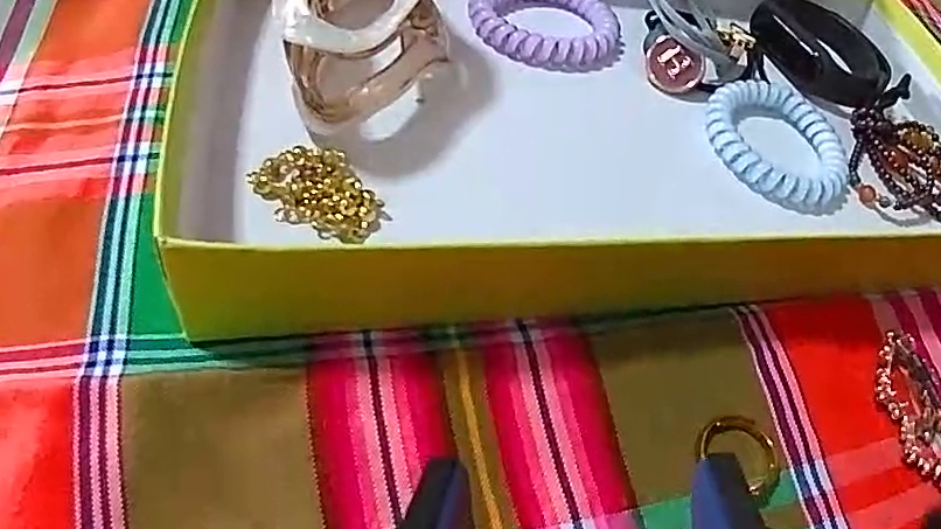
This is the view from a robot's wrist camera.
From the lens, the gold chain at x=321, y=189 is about 17 centimetres away.
